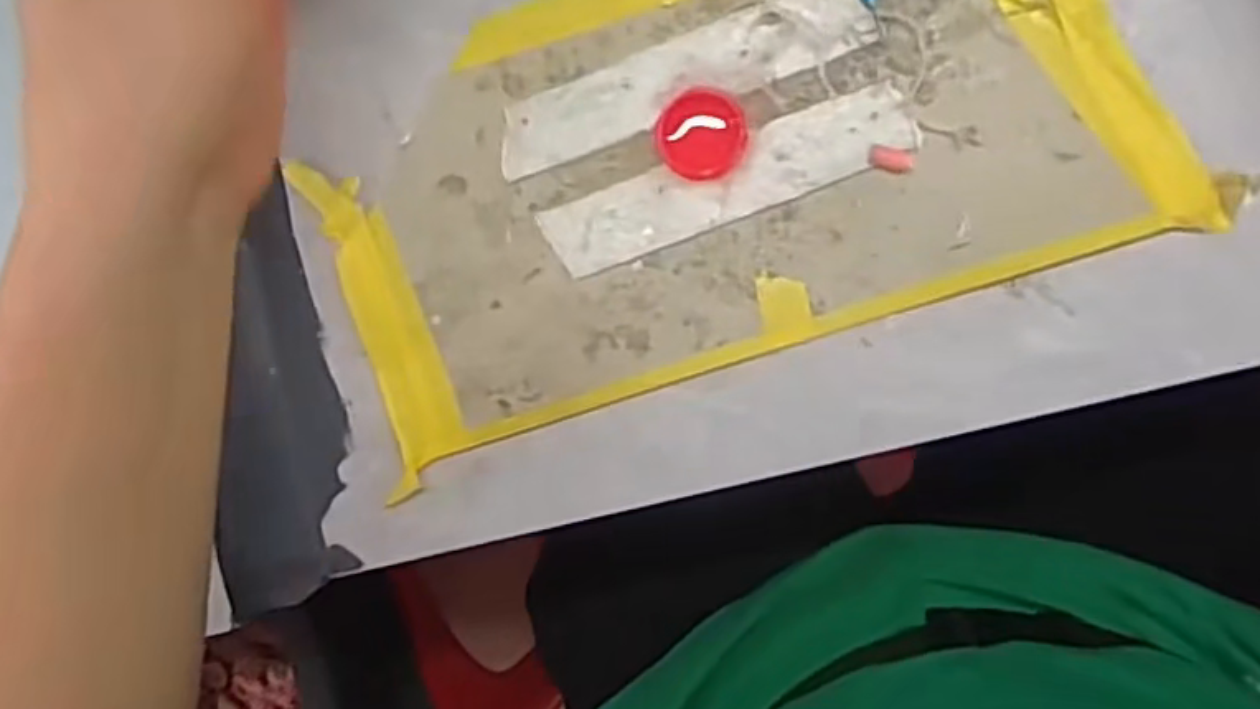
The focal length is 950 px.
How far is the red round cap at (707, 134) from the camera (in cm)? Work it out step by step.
Edge pixels: (653, 134), (749, 134)
Actual size ≈ 2.9 cm
Apparent size = 749 − 653 = 96 px
Depth = focal length × actual size ÷ apparent size = 950 × 2.9 ÷ 96 = 28.7 cm
